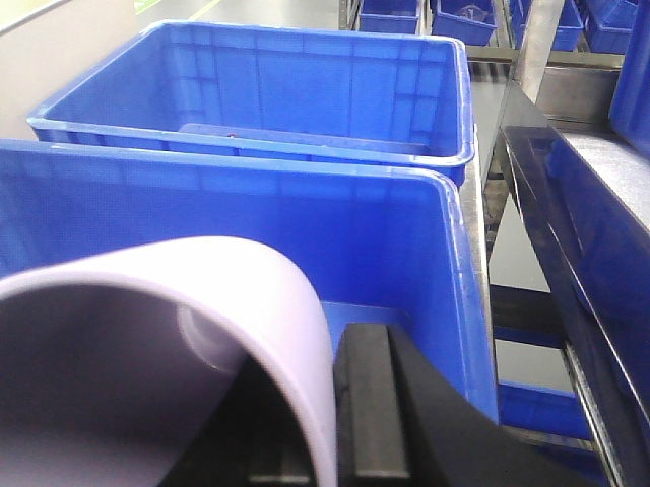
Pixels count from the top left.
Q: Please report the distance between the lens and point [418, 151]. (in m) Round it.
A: Looks like 0.74 metres.
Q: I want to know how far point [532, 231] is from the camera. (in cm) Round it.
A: It's about 52 centimetres away.
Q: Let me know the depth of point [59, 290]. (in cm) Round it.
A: It's 12 centimetres away.
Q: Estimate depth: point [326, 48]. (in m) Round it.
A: Roughly 0.70 metres.
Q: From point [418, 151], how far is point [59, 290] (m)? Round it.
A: Roughly 0.66 metres in a straight line.
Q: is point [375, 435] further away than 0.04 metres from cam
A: Yes.
